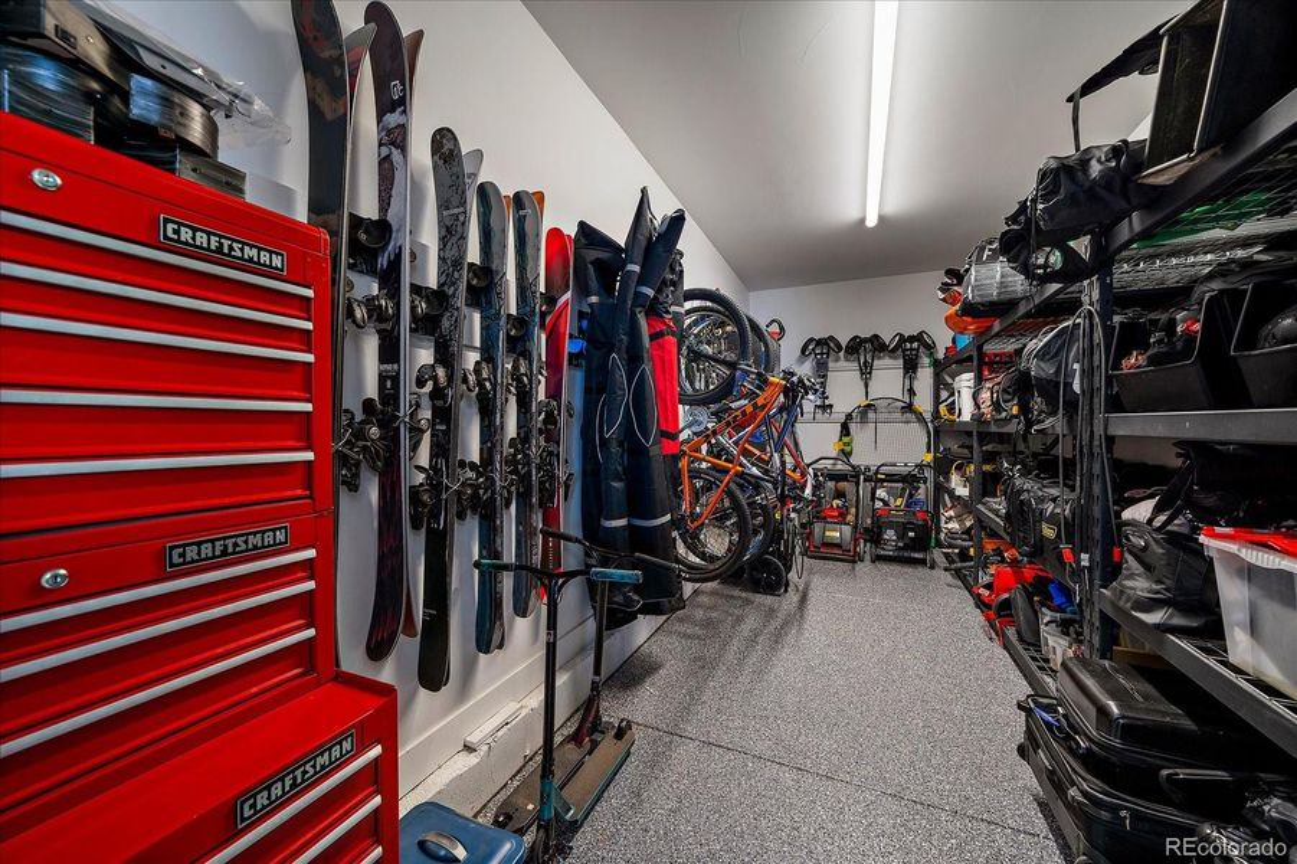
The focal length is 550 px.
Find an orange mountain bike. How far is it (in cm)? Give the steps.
Location: (739, 475)
Edges: (698, 579), (779, 378)
Apparent size = sqrt((779 - 698)^2 + (579 - 378)^2) = 217 px
True size: about 112.6 cm
Depth = focal length * true size / apparent size = 550 * 112.6 / 217 = 285.4 cm
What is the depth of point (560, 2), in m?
1.85
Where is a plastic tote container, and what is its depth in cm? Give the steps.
Location: (1258, 601)
Edges: (1243, 529), (1289, 694)
Apparent size = sqrt((1289 - 1243)^2 + (694 - 529)^2) = 171 px
True size: about 33.9 cm
Depth = focal length * true size / apparent size = 550 * 33.9 / 171 = 109.0 cm
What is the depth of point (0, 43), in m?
0.69
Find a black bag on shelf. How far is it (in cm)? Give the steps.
Location: (1074, 208)
Edges: (1012, 267), (1143, 141)
Apparent size = sqrt((1143 - 1012)^2 + (267 - 141)^2) = 182 px
True size: about 48.5 cm
Depth = focal length * true size / apparent size = 550 * 48.5 / 182 = 146.6 cm
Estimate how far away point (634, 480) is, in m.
1.95
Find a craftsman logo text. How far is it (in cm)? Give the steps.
Location: (220, 245)
Edges: (159, 226), (287, 265)
Apparent size = sqrt((287 - 159)^2 + (265 - 226)^2) = 134 px
True size: about 19.0 cm
Depth = focal length * true size / apparent size = 550 * 19.0 / 134 = 78.0 cm
